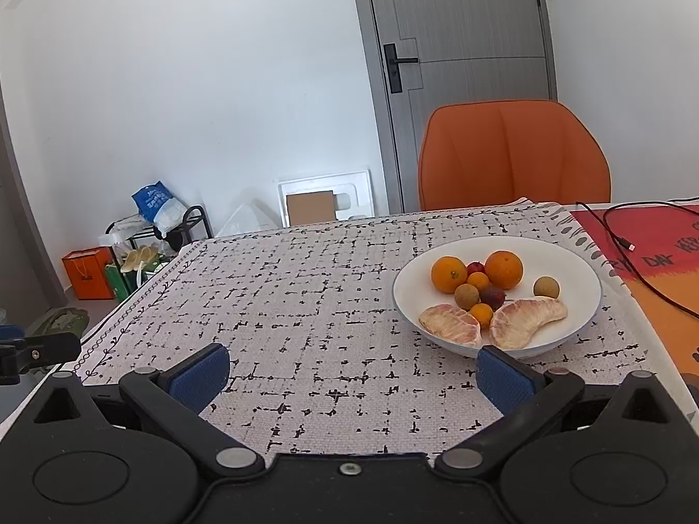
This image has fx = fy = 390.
Prompt: For this photo, is the peeled pomelo segment at (521, 318) or the small orange fruit at (449, 274) closer to the camera?
Response: the peeled pomelo segment

Prompt: How wide should I open the fingers to get around the small orange fruit at (449, 274)?
Response: around 3.7 centimetres

Prompt: what depth is the dark red fruit at (495, 297) at
Response: around 34.5 centimetres

Prompt: please estimate depth for the white plate at (415, 292)
Response: around 37.7 centimetres

